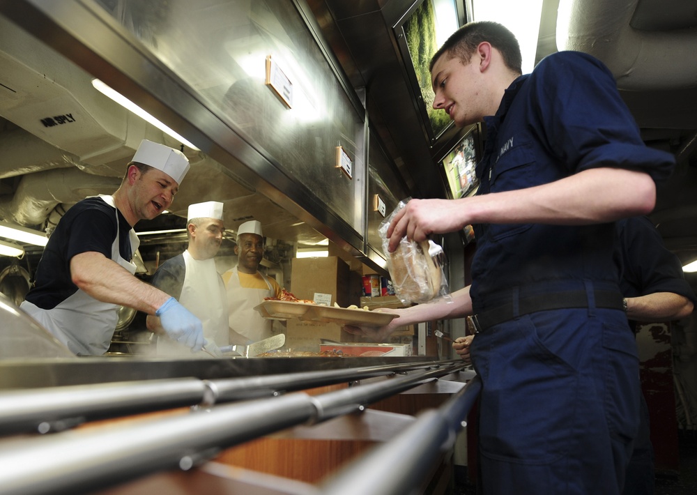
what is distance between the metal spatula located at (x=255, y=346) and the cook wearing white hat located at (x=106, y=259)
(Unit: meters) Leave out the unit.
0.62

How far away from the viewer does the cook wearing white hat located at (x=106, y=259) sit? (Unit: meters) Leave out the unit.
2.10

